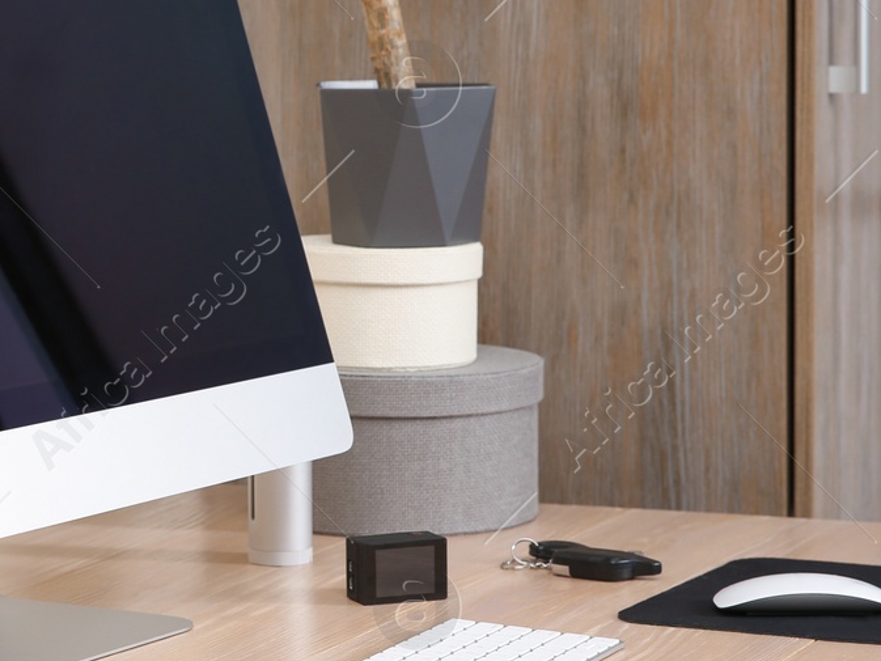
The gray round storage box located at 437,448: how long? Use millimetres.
The object referred to as the gray round storage box located at 437,448 is roughly 187 mm long.
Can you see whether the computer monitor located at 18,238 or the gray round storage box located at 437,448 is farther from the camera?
Between the gray round storage box located at 437,448 and the computer monitor located at 18,238, the one that lies farther from the camera is the gray round storage box.
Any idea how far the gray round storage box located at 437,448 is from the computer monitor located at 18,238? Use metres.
Measured point to point, the gray round storage box located at 437,448 and the computer monitor located at 18,238 are 0.455 m apart.
